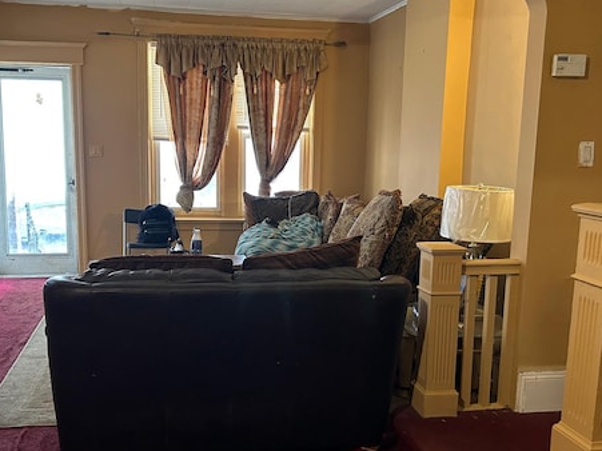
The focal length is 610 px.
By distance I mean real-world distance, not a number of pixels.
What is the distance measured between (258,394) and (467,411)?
40.9 inches

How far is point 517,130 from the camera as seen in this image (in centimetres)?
350

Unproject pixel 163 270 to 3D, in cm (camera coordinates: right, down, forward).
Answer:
(-55, 18, 241)

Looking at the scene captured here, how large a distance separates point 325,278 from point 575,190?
1.24 m

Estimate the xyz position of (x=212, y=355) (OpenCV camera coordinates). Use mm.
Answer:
(-338, 498, 2324)

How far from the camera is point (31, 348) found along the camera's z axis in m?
3.87

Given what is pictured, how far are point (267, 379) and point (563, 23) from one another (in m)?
1.94

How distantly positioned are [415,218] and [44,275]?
156 inches

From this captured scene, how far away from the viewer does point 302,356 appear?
2.39m

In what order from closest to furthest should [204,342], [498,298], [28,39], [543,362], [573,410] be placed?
[573,410] < [204,342] < [543,362] < [498,298] < [28,39]

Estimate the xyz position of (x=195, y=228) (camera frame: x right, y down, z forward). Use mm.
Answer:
(-1019, 33, 5880)

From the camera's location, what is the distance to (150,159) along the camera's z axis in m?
5.78

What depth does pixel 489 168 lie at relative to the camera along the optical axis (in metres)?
3.81

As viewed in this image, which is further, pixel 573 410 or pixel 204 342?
pixel 204 342

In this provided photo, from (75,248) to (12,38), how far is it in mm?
1987

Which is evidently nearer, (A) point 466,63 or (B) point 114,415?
(B) point 114,415

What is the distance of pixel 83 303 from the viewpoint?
86.1 inches

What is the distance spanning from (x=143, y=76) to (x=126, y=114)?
1.25 ft

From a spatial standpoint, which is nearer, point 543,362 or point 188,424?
point 188,424

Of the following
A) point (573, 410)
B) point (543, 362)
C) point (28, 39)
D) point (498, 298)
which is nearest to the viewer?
point (573, 410)

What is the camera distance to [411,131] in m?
4.66

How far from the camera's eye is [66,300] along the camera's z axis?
218 cm

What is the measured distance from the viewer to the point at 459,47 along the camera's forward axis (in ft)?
13.2
